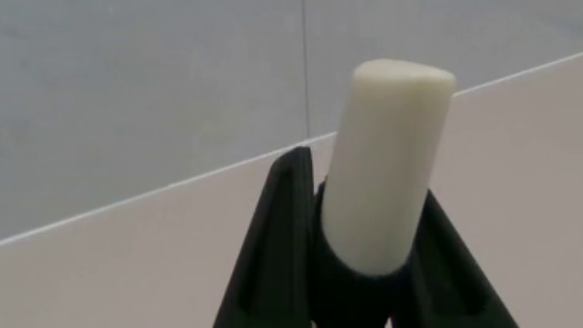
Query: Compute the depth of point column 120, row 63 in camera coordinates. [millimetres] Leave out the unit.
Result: 495
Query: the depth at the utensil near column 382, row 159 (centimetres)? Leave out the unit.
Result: 7
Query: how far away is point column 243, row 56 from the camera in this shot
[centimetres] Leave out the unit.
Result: 55
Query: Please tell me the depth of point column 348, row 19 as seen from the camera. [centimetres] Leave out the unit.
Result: 57
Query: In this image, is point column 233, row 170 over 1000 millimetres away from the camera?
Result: no
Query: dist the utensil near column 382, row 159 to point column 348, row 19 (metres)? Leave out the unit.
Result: 0.53
